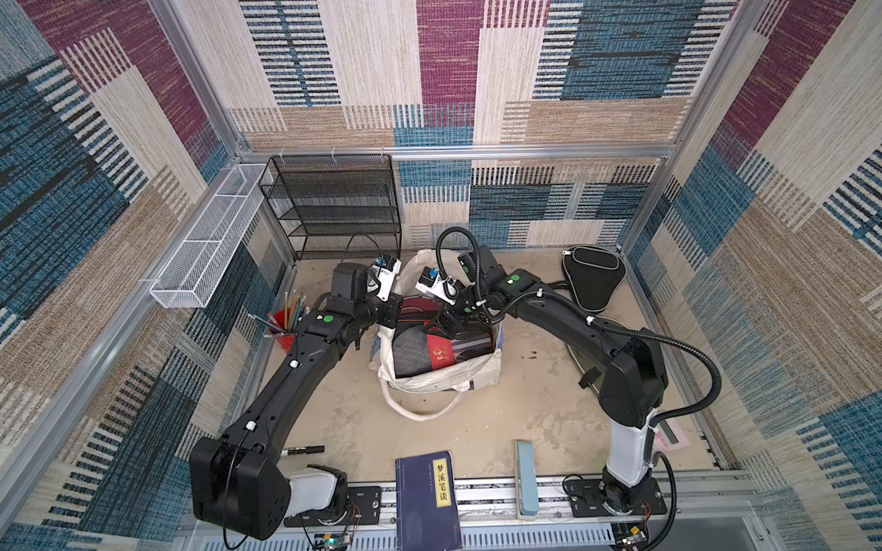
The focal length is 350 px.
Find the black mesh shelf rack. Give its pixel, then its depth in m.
(320, 205), 1.115 m
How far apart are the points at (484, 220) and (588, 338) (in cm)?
72.8
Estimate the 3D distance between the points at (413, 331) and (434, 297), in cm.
10.5
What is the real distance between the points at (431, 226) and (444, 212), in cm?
6.9
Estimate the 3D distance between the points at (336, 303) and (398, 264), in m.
0.172
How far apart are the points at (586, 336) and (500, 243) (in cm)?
76.5
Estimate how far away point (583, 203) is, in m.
1.135
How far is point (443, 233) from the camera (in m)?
0.692
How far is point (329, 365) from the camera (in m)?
0.534
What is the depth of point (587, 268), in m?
1.123
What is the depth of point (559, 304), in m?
0.577
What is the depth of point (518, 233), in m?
1.225
